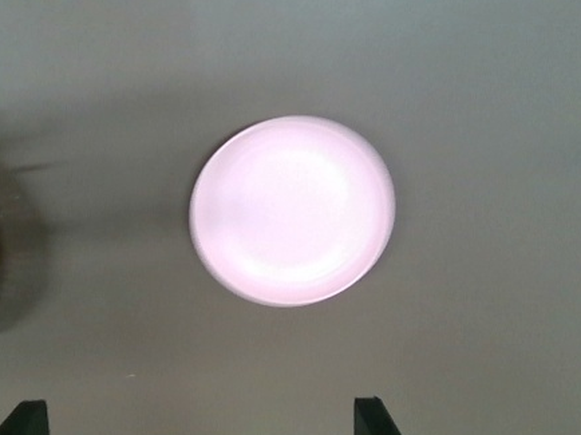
### What does the pink plate measure across? Tell me briefly.
Edge to edge, the pink plate spans 20.3 centimetres.

### Camera-to-pink plate range? Use a full sentence.
The z-distance from the camera to the pink plate is 52.8 centimetres.

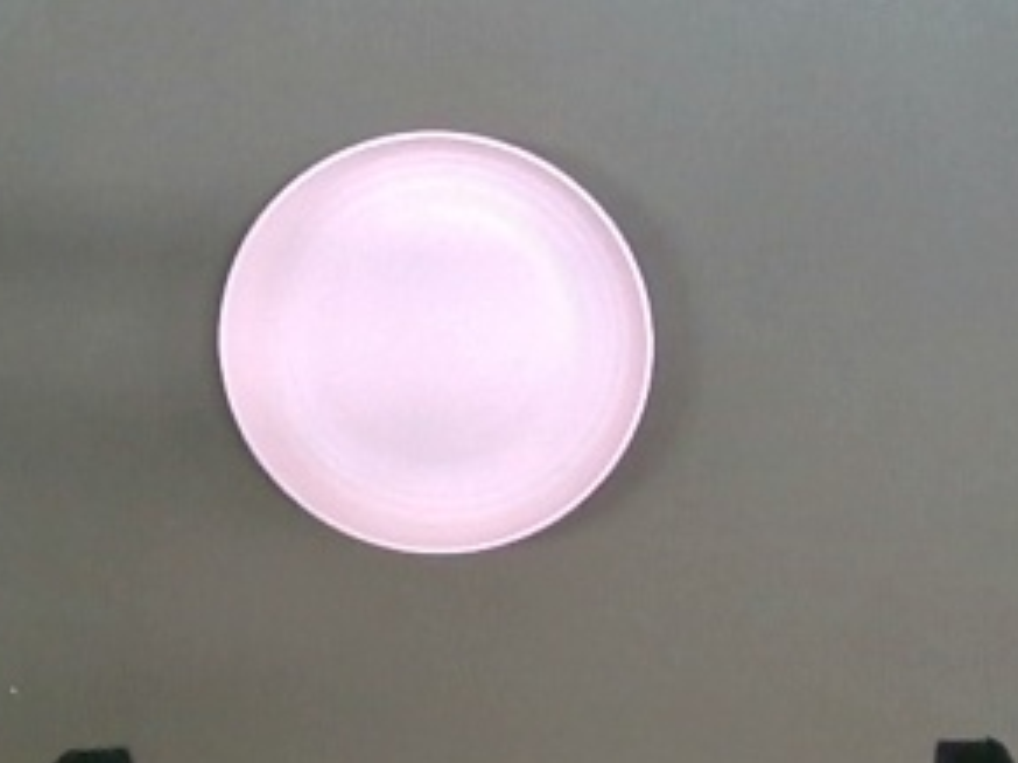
### Camera-to-pink plate range? Use a full sentence.
The z-distance from the camera to the pink plate is 63.3 centimetres.

